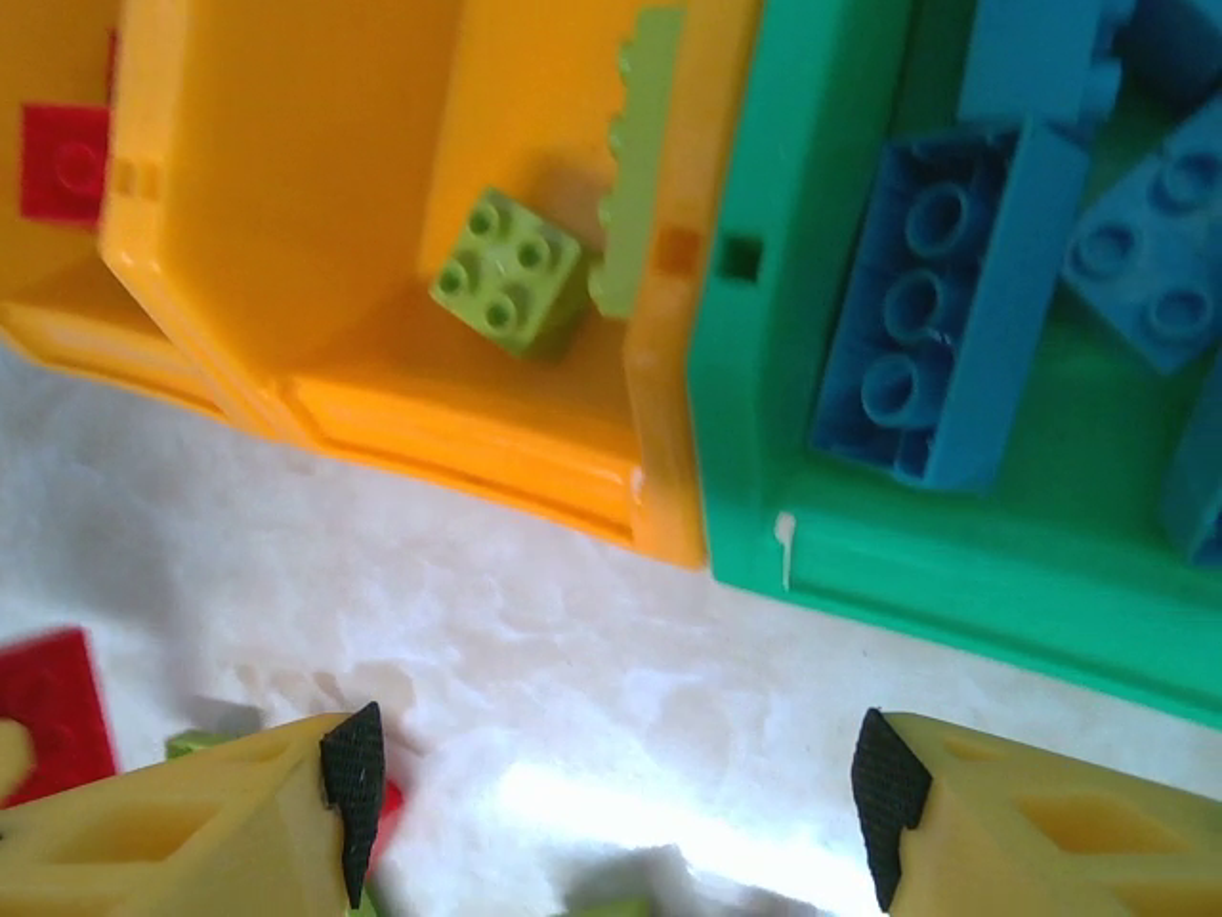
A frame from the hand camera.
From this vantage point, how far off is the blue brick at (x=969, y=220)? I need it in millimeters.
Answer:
132 mm or so.
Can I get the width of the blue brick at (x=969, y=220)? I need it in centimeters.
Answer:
Just about 3.5 cm.
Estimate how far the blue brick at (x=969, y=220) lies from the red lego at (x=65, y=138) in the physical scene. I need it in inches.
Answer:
Straight line: 9.2 in.
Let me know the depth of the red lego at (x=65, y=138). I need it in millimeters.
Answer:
Looks like 208 mm.
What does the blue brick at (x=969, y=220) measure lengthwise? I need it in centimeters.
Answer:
I make the blue brick at (x=969, y=220) about 6.2 cm.
